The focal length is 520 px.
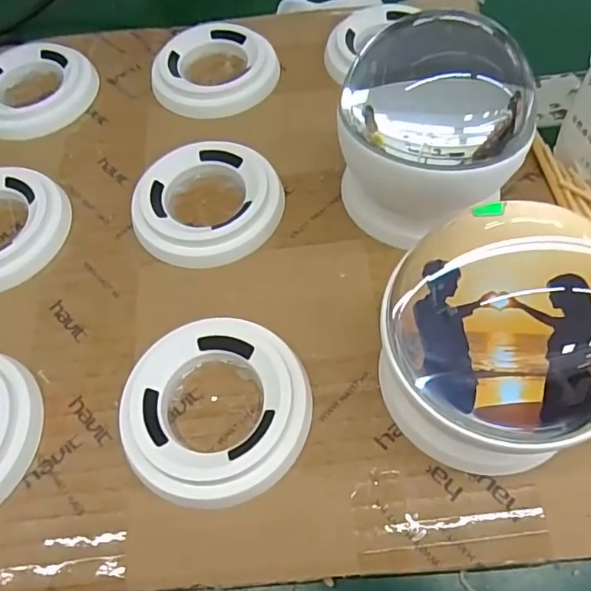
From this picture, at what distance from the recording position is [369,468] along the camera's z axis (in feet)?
0.62

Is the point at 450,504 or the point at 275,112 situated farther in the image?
the point at 275,112

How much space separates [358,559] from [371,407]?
5.3cm

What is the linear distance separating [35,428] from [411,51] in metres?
0.20

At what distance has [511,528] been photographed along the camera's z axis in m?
0.18

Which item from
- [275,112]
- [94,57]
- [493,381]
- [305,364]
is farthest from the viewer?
[94,57]

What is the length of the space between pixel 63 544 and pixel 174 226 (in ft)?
0.44

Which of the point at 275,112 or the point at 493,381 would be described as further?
the point at 275,112

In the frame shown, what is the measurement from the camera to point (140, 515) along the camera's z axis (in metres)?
0.19

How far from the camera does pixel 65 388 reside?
0.705ft

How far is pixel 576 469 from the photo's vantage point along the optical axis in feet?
0.60

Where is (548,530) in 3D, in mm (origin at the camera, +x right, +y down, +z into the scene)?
(84, 79, 175)

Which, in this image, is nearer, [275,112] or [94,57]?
[275,112]

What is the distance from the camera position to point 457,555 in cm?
17.4

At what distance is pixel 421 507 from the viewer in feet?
0.60

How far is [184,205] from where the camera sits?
0.26 m

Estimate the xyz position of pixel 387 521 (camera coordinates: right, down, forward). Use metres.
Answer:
(0.031, 0.077, 0.180)

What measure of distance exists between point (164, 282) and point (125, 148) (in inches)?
3.66

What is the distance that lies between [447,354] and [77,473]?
142 millimetres

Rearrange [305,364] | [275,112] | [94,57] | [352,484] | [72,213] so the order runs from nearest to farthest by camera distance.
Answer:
[352,484] < [305,364] < [72,213] < [275,112] < [94,57]

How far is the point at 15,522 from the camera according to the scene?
0.19m

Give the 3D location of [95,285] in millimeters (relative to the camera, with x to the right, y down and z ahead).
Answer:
(-91, -4, 239)

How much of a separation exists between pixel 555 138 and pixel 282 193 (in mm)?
140
